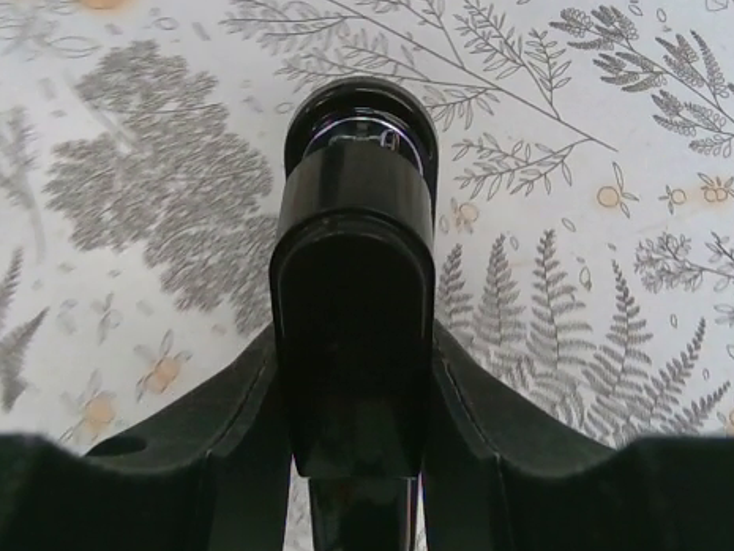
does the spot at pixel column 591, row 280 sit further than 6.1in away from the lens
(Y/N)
Y.

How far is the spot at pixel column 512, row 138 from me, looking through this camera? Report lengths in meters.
~0.25m.

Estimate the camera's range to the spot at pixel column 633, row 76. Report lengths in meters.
~0.24m.

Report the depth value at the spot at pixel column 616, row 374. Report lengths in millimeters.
~255mm.

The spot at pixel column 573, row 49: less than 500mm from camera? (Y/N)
Y.

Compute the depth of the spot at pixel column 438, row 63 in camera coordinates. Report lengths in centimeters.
~24cm.

